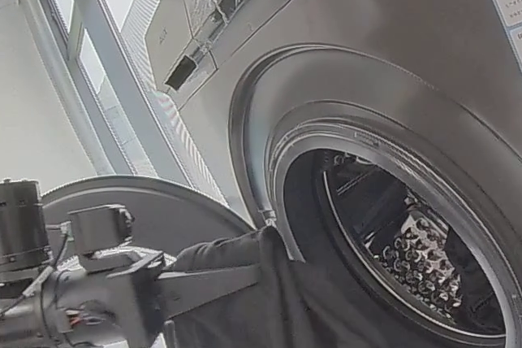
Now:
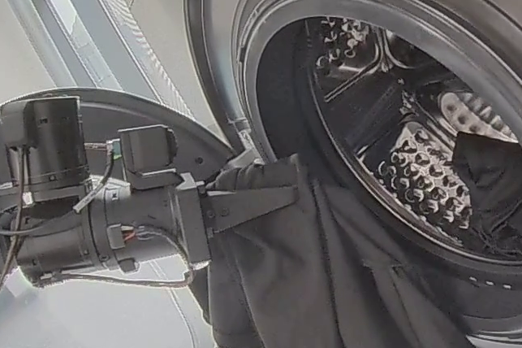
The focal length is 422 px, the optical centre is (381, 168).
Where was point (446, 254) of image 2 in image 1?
[436, 329]
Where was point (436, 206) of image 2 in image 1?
[433, 286]
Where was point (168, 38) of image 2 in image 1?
[211, 140]
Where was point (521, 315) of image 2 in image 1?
out of view
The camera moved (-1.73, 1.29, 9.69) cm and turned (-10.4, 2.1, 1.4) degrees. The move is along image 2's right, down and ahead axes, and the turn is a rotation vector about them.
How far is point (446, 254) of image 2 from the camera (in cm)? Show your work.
In image 1: (436, 329)
Lens distortion: too large to triangulate
Depth ≈ 44.5 cm
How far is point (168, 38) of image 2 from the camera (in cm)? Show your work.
In image 1: (211, 140)
Lens distortion: too large to triangulate
Depth ≈ 40.2 cm
